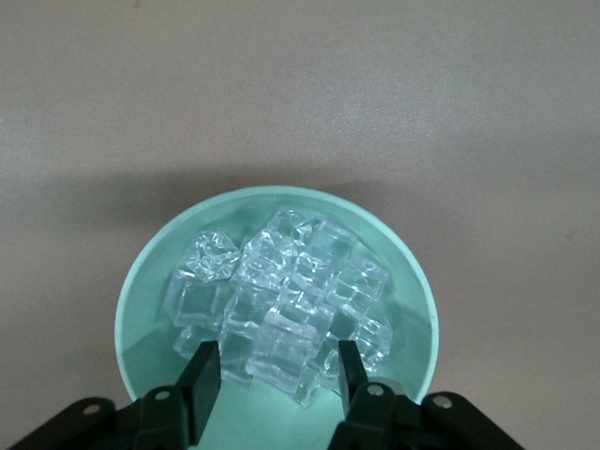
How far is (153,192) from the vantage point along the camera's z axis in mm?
191

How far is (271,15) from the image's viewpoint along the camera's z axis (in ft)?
0.575

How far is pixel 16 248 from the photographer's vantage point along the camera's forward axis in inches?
7.71

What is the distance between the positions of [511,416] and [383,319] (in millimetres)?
123

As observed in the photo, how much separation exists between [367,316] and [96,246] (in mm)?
150

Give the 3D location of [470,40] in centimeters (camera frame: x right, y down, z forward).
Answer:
(8.4, -9.2, 17.9)

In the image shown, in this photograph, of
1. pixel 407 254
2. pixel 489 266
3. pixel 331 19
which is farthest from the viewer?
pixel 489 266

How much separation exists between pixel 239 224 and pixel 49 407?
0.562 ft

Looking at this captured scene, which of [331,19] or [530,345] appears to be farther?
[530,345]

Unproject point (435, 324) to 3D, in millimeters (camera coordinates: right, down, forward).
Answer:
(55, 41, 149)

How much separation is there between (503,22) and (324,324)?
0.569ft

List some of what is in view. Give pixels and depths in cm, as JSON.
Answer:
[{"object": "ice", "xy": [282, 282], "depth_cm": 17.4}, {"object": "pale green bowl", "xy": [142, 292], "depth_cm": 15.4}]

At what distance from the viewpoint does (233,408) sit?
184mm

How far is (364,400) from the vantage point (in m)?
0.109

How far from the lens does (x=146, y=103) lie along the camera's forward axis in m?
0.182

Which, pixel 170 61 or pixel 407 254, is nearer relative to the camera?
pixel 407 254

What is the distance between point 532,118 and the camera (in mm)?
186

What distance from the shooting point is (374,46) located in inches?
7.03
